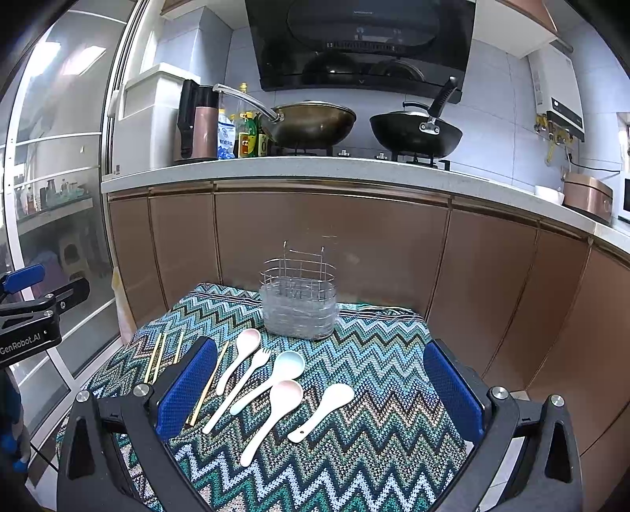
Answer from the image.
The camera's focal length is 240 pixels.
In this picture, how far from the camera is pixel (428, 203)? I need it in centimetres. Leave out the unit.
48.4
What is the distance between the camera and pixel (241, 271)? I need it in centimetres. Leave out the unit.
62.4
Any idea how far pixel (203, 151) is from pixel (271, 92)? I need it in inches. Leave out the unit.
23.2
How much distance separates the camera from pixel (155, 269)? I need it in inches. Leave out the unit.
26.7
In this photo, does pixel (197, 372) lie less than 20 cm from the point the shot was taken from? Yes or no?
Yes.
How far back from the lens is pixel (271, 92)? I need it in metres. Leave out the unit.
0.909
